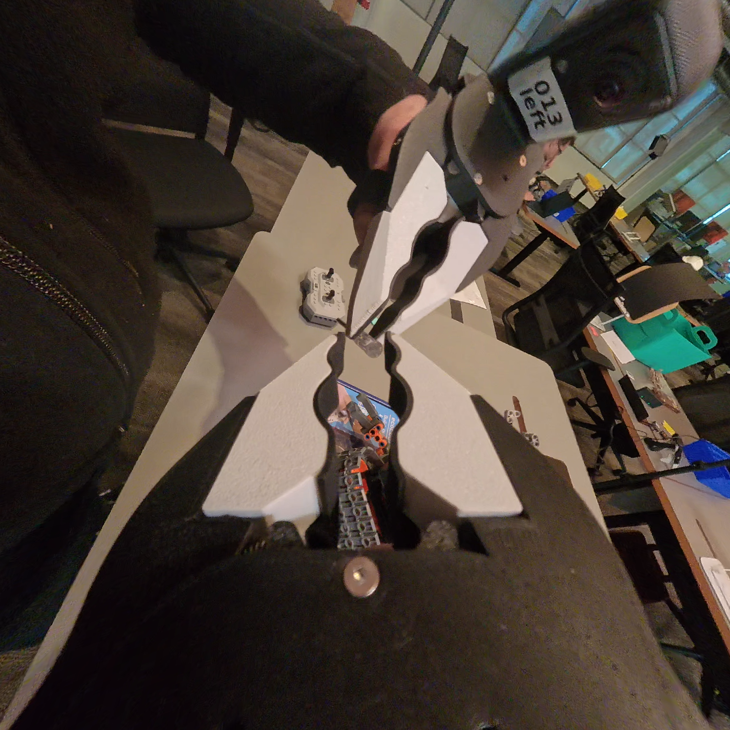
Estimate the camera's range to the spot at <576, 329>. approximately 154.0 cm
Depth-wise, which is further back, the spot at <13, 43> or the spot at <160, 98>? the spot at <160, 98>
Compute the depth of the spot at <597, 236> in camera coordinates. approximately 452.4 cm
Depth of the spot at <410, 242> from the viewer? approximately 16.0 cm
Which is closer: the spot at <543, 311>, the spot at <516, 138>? the spot at <516, 138>
